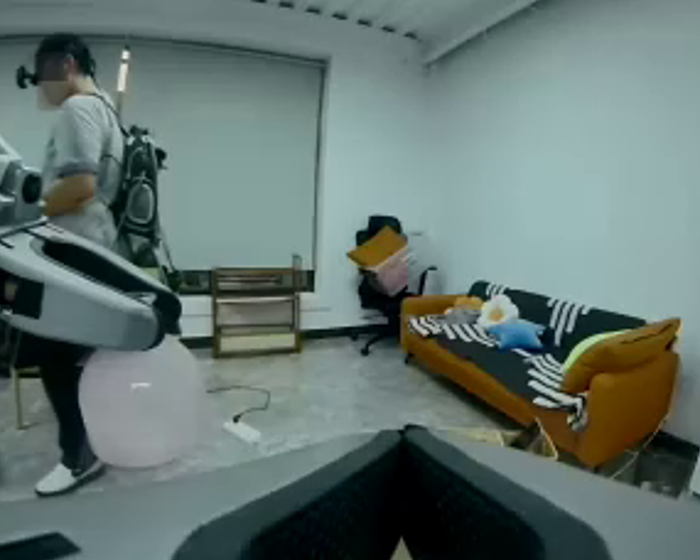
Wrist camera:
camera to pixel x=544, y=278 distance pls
2.27 meters.
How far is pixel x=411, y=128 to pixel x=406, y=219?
0.91 meters.
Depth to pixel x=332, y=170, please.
3.25 meters.
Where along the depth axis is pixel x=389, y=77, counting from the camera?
3.26 meters.
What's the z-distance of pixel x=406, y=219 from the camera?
3.51 meters.
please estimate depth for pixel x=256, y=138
3.15 meters.
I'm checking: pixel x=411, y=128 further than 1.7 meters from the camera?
Yes.
